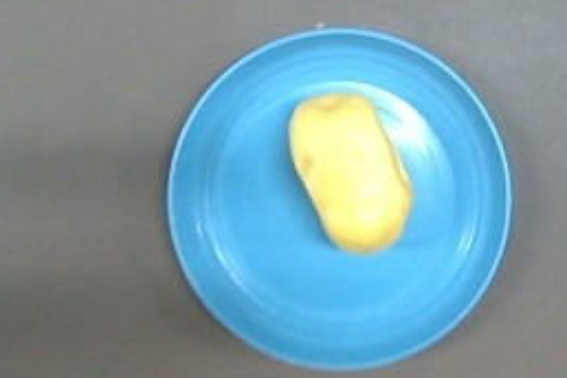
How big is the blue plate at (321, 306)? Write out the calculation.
Real span ≈ 20.1 cm
Opposite edges: (219, 320), (460, 79)
Span in the image = √((460 - 219)² + (320 - 79)²) = 341 px
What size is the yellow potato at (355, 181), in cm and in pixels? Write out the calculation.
Real span ≈ 9.5 cm
Opposite edges: (317, 97), (386, 246)
Span in the image = √((386 - 317)² + (246 - 97)²) = 164 px
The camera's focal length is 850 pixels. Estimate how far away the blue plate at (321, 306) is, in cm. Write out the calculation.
Depth = focal length · real span / span in the image = 850 · 20.1 / 341 = 50.1 cm
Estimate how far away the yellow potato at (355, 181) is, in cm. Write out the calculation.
Depth = focal length · real span / span in the image = 850 · 9.5 / 164 = 49.2 cm
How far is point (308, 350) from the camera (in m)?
0.512
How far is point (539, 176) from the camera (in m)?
0.514
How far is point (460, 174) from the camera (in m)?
0.510
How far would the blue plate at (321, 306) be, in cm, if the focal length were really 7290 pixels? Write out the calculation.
Depth = focal length · real span / span in the image = 7290 · 20.1 / 341 = 429.7 cm
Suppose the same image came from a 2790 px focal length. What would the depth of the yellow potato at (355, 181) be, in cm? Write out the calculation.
Depth = focal length · real span / span in the image = 2790 · 9.5 / 164 = 161.6 cm
